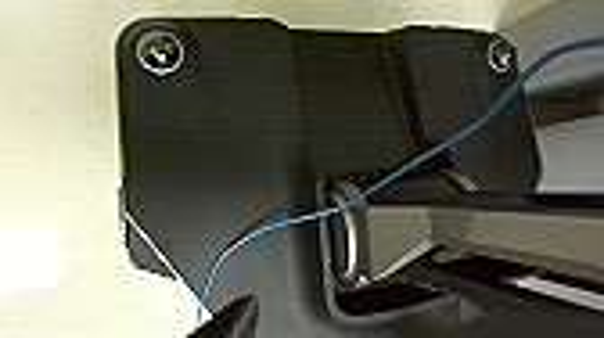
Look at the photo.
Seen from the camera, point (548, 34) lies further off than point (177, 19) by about 35 centimetres.
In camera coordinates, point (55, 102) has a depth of 61 centimetres.
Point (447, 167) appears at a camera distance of 49 centimetres.
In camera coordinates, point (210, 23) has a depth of 42 centimetres.
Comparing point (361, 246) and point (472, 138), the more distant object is point (472, 138).
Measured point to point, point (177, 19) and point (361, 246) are 36 centimetres apart.
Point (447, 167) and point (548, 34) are 55 centimetres apart.
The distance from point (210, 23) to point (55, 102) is 40 centimetres.
